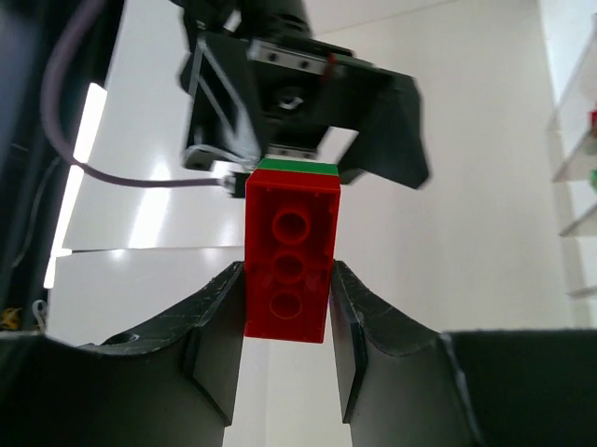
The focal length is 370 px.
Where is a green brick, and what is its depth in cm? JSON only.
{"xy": [268, 163], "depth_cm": 14.2}
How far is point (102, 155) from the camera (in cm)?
103.0
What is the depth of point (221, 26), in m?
0.273
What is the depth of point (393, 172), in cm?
21.6
